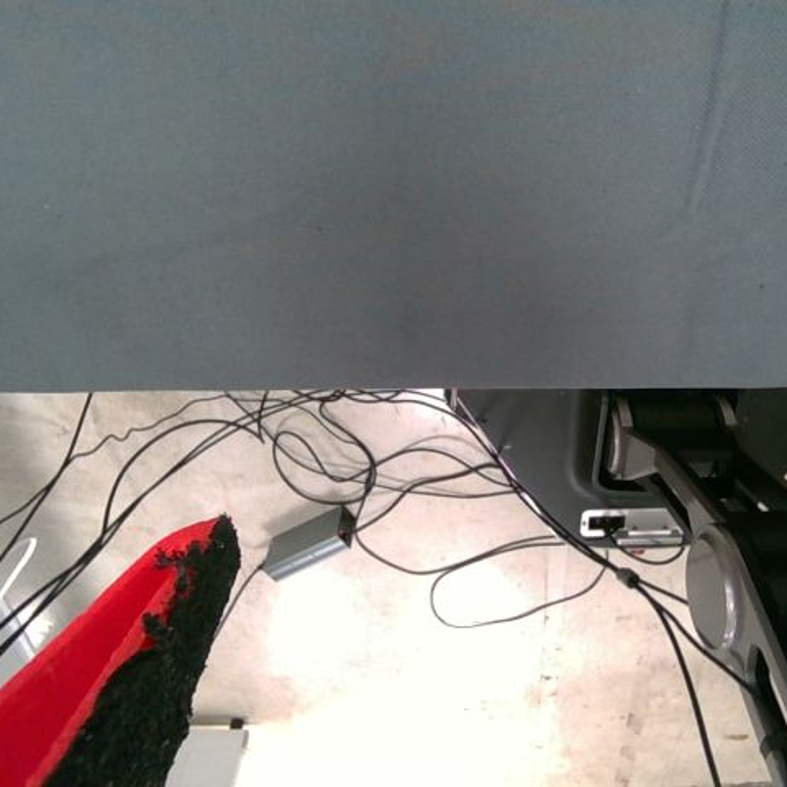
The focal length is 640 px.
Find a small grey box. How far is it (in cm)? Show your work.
Position in the image: (322, 536)
Edges: (265, 564), (355, 521)
Apparent size = √((355 - 265)² + (564 - 521)²) = 100 px
Physical size ≈ 23.4 cm
Distance from the camera = focal length × physical size / apparent size = 640 × 23.4 / 100 = 149.8 cm
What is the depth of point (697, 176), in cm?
21.2
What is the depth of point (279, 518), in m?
1.50
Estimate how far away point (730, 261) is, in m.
0.23
